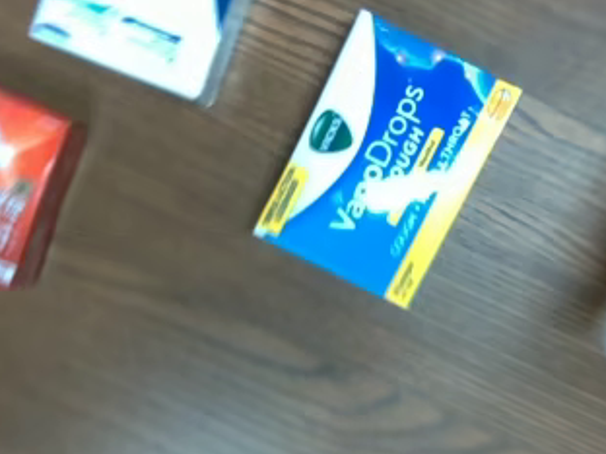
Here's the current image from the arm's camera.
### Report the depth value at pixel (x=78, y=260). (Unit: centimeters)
It's 32.9 cm away.

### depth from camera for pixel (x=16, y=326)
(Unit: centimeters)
Its depth is about 33.3 cm.

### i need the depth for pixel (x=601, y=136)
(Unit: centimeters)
Somewhere near 30.8 cm.

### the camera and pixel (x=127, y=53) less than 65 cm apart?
yes

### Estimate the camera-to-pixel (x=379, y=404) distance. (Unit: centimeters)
It's 32.3 cm away.

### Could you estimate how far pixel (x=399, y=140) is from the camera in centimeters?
Roughly 28.7 cm from the viewpoint.

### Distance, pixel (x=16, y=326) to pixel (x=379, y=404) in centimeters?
Just about 19.7 cm.

